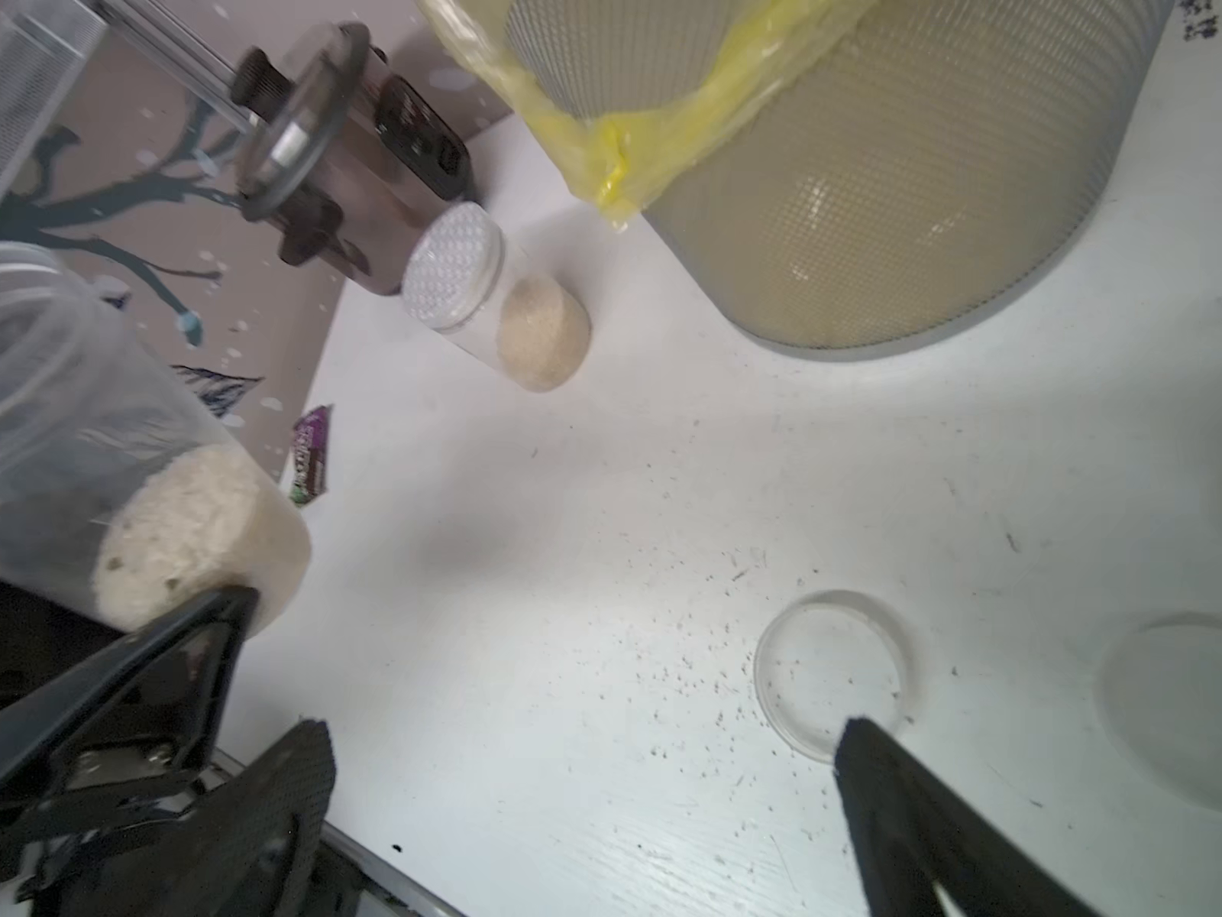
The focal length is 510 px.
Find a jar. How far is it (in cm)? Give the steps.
Location: (478, 291)
Edge pixels: (457, 345), (535, 265)
Apparent size = sqrt((535 - 457)^2 + (345 - 265)^2) = 112 px
Actual size: about 7.7 cm
Distance = focal length * actual size / apparent size = 510 * 7.7 / 112 = 35.1 cm
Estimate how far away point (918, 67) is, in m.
0.146
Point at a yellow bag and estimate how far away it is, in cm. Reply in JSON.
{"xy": [621, 154], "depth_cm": 18.1}
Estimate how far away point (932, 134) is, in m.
0.167
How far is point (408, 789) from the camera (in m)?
0.378
